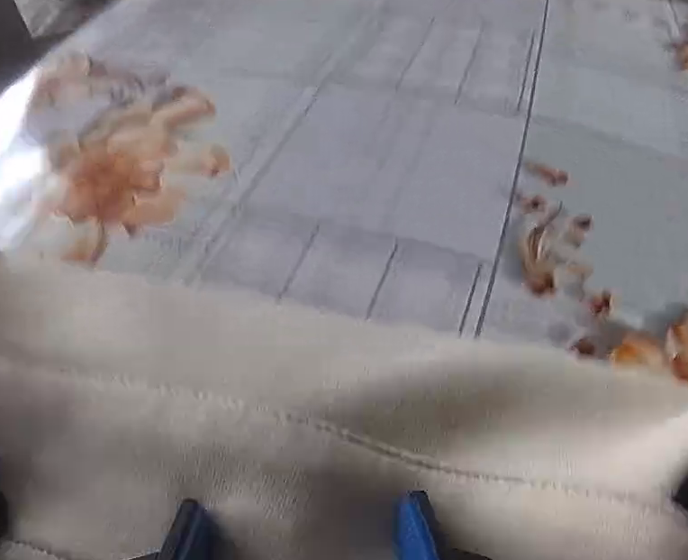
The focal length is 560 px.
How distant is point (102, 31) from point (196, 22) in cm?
7.7

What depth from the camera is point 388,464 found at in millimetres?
112

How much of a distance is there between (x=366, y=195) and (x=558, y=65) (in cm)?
15.5

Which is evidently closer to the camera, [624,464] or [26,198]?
[624,464]

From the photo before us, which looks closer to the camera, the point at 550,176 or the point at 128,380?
the point at 128,380

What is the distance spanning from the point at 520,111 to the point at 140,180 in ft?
0.58

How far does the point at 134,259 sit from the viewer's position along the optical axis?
20.2cm

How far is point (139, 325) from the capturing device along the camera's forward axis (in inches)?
5.67

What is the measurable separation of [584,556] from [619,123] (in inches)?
8.48

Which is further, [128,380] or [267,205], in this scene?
[267,205]

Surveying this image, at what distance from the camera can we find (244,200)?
8.53 inches

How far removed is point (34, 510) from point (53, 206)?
0.16 meters

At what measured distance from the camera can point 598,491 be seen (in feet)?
0.34

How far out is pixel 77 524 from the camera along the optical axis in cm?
11.3

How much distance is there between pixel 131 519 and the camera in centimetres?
11.2

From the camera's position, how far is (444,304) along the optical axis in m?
0.18

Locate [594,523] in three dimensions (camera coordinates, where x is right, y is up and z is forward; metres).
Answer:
(0.053, -0.047, 0.098)

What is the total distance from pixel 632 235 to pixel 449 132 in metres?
0.09

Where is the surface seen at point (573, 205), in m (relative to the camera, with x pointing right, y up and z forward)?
(0.090, 0.032, 0.206)

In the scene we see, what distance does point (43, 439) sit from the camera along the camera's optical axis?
4.75 inches

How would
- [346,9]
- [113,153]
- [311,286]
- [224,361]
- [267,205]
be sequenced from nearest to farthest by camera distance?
[224,361]
[311,286]
[267,205]
[113,153]
[346,9]

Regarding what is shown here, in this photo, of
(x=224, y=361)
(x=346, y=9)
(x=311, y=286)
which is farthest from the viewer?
(x=346, y=9)

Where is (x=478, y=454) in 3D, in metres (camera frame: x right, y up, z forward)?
(0.031, -0.038, 0.117)
